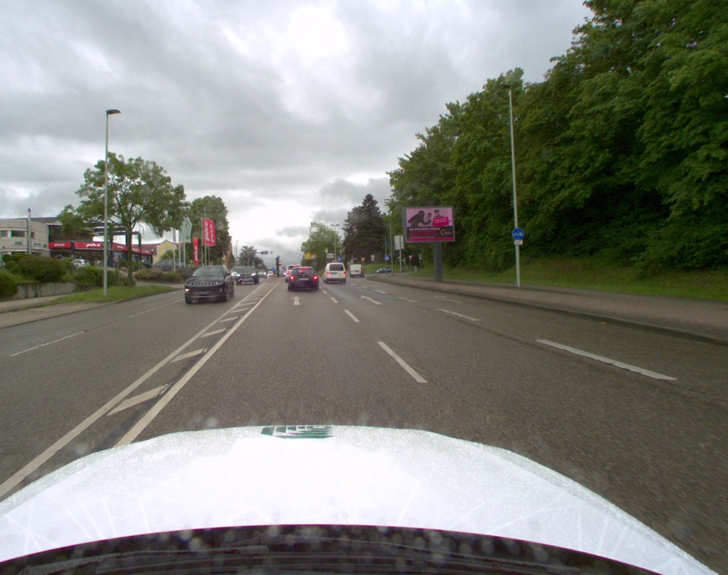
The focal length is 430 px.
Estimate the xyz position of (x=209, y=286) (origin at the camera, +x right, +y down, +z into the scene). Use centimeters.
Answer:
(-688, -3, 1815)

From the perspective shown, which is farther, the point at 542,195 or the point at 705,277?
the point at 542,195

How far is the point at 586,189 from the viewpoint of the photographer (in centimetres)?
2184

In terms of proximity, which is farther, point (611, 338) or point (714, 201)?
point (714, 201)

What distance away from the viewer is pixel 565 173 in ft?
76.5

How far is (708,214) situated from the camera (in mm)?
19445

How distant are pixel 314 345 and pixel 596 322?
7.91 meters

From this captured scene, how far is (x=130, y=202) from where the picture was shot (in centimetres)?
2270

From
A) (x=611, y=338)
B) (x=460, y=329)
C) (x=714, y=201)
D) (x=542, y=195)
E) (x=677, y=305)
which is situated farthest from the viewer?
(x=542, y=195)

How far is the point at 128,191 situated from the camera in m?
23.9

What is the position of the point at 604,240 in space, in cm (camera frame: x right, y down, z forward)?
(1244, -258, 2551)

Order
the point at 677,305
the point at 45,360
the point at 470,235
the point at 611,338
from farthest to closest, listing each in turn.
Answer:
the point at 470,235
the point at 677,305
the point at 611,338
the point at 45,360

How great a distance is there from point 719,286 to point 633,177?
5475 millimetres

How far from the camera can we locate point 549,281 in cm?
2764

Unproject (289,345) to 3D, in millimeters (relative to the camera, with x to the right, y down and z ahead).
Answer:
(-1476, 1085, 8197)

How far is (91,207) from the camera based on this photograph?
2497cm

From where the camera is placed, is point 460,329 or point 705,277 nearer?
point 460,329

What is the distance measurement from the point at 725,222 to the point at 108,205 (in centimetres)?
2826

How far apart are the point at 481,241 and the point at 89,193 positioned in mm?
29334

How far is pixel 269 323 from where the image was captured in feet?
36.8

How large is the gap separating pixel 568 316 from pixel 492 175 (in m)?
18.7

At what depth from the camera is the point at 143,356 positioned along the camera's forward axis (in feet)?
23.1

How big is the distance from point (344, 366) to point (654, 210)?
21.3 m
